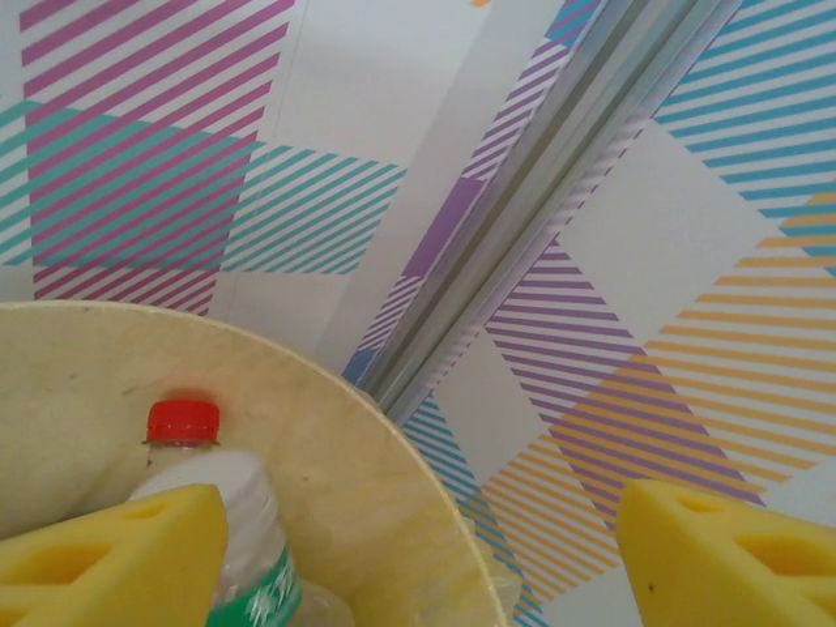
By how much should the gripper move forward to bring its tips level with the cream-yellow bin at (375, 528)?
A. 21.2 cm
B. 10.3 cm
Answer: B. 10.3 cm
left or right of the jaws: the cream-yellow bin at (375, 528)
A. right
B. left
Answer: B. left
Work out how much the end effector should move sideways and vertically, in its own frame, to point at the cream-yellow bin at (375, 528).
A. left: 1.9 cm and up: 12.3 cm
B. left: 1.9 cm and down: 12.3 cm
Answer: B. left: 1.9 cm and down: 12.3 cm
